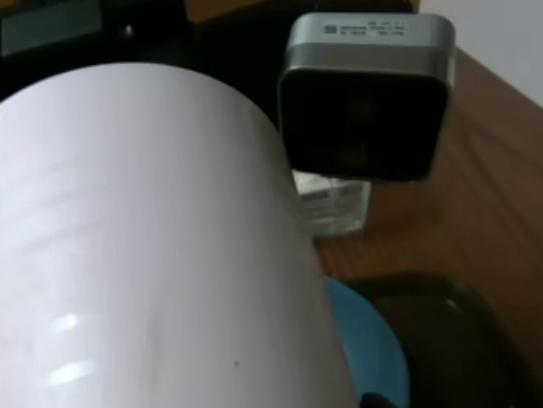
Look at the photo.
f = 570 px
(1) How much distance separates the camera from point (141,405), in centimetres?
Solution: 6.9
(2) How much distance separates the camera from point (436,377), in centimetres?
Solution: 45.2
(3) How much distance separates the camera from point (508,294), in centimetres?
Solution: 52.1
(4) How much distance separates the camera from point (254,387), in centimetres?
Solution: 7.5
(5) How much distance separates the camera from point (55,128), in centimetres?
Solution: 9.2
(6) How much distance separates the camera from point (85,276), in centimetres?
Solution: 7.8
